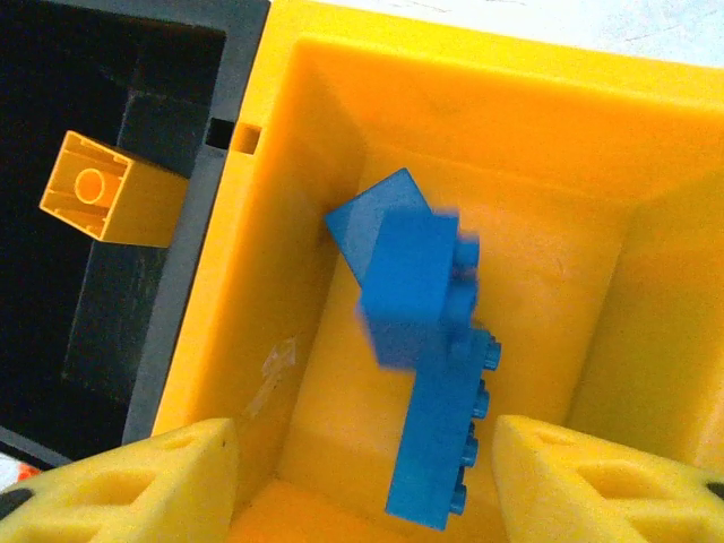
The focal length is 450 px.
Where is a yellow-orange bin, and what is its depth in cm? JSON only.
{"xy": [566, 148], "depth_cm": 12.3}
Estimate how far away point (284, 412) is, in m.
0.17
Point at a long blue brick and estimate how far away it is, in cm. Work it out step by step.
Pixel: (447, 442)
Edge pixels: (407, 417), (473, 432)
Apparent size = √((473 − 407)² + (432 − 417)²) = 68 px
Real size ≈ 2.1 cm
Distance = focal length × real size / apparent size = 450 × 2.1 / 68 = 13.9 cm
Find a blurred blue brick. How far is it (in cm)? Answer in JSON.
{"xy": [413, 273], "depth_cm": 13.5}
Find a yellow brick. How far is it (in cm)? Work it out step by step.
Pixel: (114, 204)
Edge pixels: (96, 240), (130, 157)
Apparent size = √((130 − 96)² + (240 − 157)²) = 90 px
Real size ≈ 3.3 cm
Distance = focal length × real size / apparent size = 450 × 3.3 / 90 = 16.5 cm
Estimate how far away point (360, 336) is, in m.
0.18
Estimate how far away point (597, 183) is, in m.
0.14
